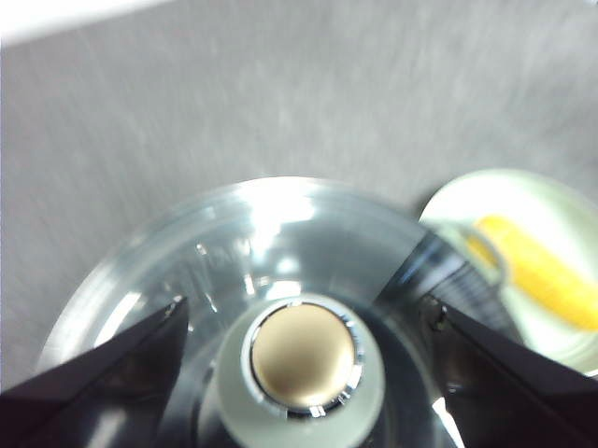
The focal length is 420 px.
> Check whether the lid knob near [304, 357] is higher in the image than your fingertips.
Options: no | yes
no
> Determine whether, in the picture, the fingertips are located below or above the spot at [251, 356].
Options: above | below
above
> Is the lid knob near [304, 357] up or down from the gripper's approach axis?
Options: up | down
down
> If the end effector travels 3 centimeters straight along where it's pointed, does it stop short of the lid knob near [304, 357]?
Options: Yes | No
No
